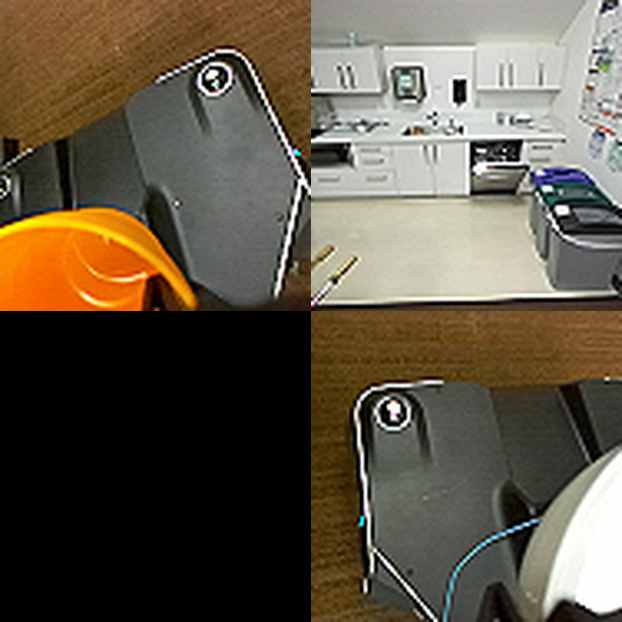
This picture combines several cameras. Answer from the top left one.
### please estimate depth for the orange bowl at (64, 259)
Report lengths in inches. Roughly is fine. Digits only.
6

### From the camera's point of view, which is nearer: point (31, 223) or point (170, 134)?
point (31, 223)

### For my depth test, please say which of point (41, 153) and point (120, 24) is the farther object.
point (120, 24)

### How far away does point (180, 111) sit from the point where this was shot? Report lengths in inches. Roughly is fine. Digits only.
20

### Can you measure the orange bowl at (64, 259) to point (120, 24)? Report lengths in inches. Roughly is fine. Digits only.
32

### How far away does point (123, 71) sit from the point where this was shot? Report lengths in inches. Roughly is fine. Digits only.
32

